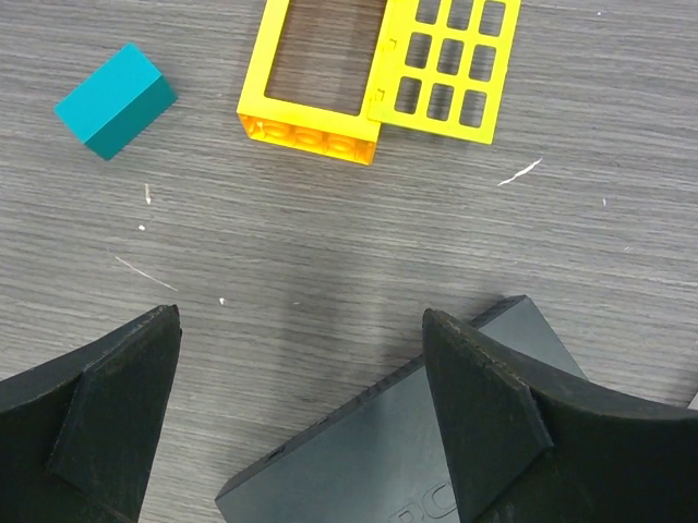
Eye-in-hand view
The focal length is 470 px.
please estimate depth for the spot at [584, 107]
Answer: The spot at [584, 107] has a depth from the camera of 24.5cm.
How far away from the viewer does the spot at [554, 425] sit?
Answer: Seen from the camera, the spot at [554, 425] lies at a depth of 7.4cm.
How much distance lies between the spot at [584, 107] and the spot at [582, 183], point to point?
Answer: The distance separating the spot at [584, 107] and the spot at [582, 183] is roughly 3.9cm.
